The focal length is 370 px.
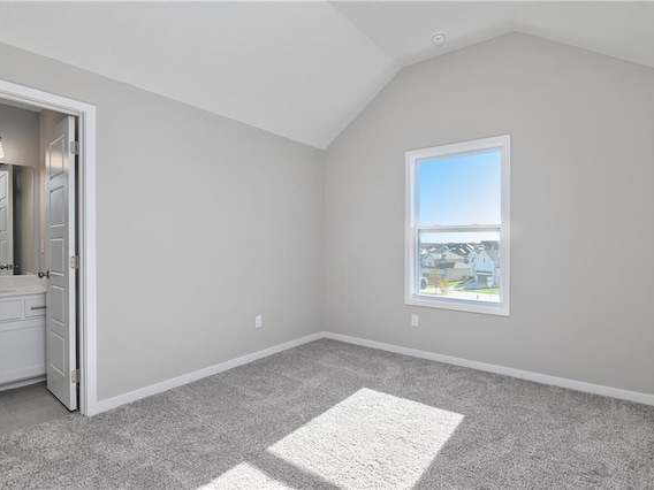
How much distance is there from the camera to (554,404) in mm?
2821

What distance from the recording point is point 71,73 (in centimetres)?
257

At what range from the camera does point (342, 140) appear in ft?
15.2

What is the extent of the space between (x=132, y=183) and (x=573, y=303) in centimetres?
372

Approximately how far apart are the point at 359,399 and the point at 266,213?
2129 millimetres

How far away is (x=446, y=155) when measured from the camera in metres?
3.85

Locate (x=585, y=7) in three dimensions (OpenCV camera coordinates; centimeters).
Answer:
(170, -157, 244)

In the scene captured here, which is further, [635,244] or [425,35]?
[425,35]

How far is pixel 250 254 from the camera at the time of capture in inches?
153

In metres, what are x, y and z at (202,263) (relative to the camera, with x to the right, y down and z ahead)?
(-1.15, 0.17, 3.42)

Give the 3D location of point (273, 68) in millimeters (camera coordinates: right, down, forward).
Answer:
(-478, -1581, 3329)

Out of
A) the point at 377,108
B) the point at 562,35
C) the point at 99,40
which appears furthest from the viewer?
the point at 377,108

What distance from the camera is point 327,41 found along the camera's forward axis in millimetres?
3306

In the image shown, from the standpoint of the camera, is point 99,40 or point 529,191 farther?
point 529,191

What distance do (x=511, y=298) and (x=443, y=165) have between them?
1494 mm

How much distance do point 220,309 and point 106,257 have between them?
115 centimetres

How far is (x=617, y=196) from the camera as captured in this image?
292cm

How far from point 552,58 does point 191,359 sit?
4111mm

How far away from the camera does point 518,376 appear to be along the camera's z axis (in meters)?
3.38

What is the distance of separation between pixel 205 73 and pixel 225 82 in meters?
0.20

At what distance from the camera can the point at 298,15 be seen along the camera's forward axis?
115 inches

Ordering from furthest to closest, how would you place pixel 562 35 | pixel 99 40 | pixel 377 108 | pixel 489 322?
pixel 377 108
pixel 489 322
pixel 562 35
pixel 99 40

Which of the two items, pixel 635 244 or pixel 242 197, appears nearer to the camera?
pixel 635 244
